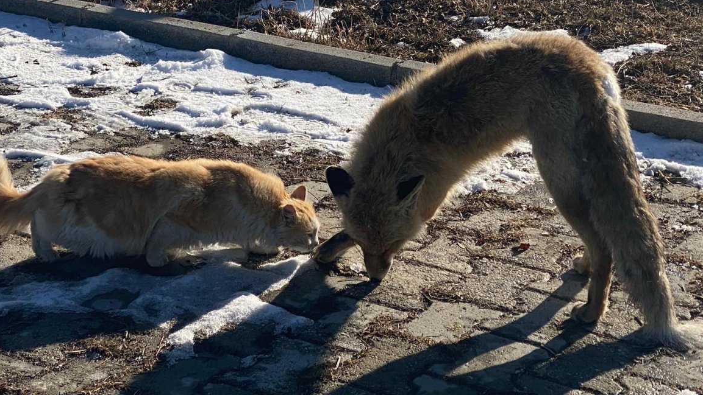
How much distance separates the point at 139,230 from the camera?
5231 mm

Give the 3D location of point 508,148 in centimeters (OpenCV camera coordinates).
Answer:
(108, -34, 548)

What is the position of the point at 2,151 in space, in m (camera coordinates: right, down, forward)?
(-3.06, -0.40, 6.87)

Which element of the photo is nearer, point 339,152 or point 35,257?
point 35,257

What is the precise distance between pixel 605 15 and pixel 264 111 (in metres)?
4.61

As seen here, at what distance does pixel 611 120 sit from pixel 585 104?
18cm

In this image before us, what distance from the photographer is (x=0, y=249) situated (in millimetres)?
5429

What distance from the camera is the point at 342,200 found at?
5117 mm

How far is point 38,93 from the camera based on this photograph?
835 centimetres

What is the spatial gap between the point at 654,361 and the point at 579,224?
86cm

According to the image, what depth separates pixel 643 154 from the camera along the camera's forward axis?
6.93 metres

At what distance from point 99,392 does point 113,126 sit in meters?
4.11

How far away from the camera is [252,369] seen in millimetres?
4199

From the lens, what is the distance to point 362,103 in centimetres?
805

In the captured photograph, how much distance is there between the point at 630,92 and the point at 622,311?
12.1 ft

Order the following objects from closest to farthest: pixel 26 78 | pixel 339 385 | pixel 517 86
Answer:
pixel 339 385, pixel 517 86, pixel 26 78

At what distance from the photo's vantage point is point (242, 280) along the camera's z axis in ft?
16.9

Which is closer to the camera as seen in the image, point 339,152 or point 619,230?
point 619,230

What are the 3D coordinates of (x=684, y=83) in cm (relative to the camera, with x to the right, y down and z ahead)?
(337, -115, 805)

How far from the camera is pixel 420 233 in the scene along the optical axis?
5.38 metres

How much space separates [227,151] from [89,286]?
2.37 metres

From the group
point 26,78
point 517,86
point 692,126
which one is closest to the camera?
point 517,86
